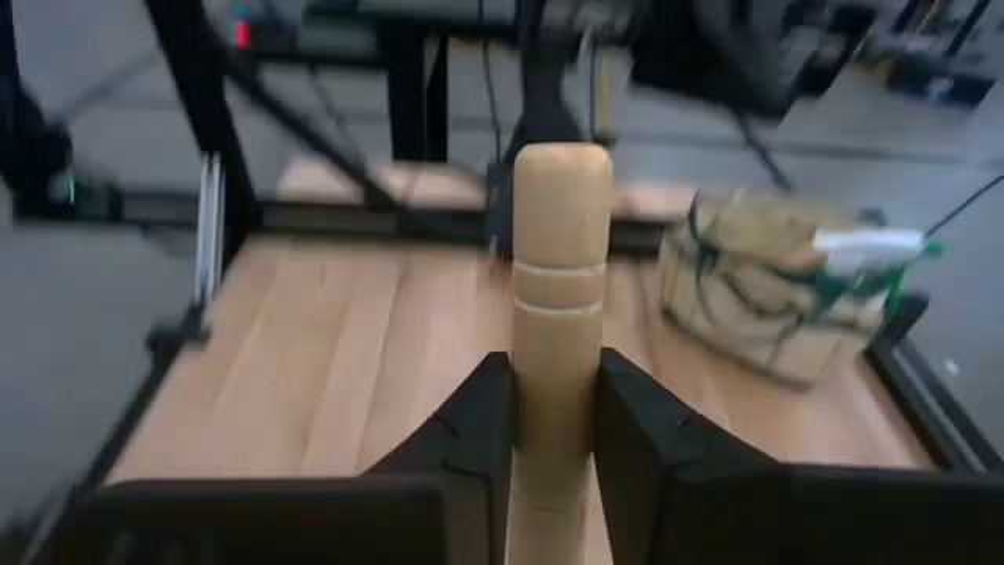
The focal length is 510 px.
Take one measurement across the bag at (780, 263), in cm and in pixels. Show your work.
True size ≈ 17.8 cm
Opposite edges: (742, 361), (804, 202)
Apparent size = √((804 - 742)² + (361 - 202)²) = 171 px
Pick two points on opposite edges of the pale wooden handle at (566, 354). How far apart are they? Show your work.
True size ≈ 1.6 cm
Opposite edges: (512, 353), (598, 355)
Apparent size = √((598 - 512)² + (355 - 353)²) = 86 px
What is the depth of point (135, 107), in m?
2.60
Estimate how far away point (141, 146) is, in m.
2.33
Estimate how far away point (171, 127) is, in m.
2.47
